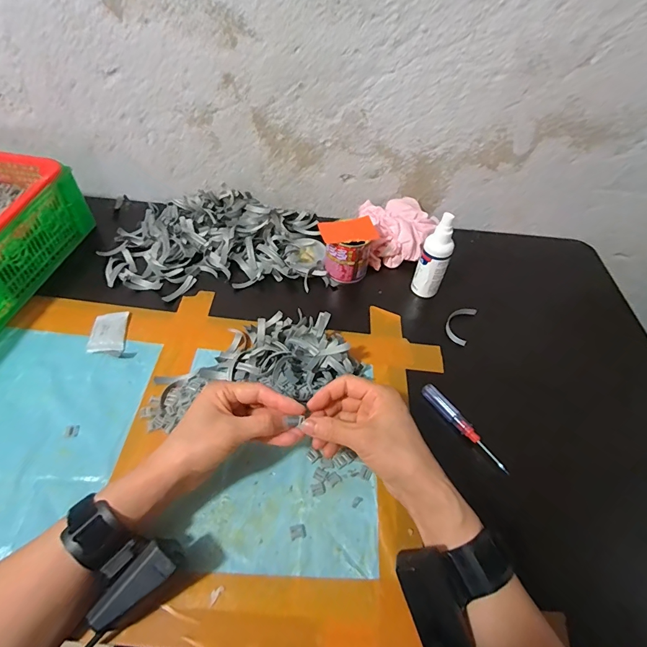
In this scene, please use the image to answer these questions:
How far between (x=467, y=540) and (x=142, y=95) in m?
0.68

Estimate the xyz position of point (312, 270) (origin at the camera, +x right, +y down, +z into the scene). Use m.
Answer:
(-0.017, -0.079, 0.578)

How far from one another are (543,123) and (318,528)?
61.3 centimetres

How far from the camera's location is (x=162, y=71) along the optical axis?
0.54 meters

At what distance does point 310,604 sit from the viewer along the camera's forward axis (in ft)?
1.07

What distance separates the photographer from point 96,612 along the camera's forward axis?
0.936ft

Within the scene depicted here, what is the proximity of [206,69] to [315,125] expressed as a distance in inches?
6.48

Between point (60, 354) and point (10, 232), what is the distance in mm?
169

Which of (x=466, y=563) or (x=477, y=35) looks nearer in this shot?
(x=466, y=563)

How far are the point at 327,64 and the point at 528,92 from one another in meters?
0.28

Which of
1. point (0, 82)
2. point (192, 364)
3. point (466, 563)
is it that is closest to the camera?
point (466, 563)

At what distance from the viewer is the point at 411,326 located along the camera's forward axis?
21.53 inches

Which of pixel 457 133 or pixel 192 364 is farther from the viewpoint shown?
pixel 457 133

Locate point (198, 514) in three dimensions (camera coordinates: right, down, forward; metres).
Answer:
(-0.118, 0.180, 0.366)

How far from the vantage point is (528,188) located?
632 millimetres

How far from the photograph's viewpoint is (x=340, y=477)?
397 mm

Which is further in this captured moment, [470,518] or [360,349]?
[360,349]

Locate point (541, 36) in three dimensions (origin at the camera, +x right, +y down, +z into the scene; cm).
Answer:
(27.3, -35.9, 48.5)

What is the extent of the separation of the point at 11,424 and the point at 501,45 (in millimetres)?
724

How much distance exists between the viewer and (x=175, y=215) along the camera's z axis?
25.52 inches

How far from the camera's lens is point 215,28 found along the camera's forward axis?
50.0cm

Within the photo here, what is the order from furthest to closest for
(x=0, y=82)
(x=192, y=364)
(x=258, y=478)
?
(x=0, y=82) > (x=192, y=364) > (x=258, y=478)

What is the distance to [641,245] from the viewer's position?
2.299 feet
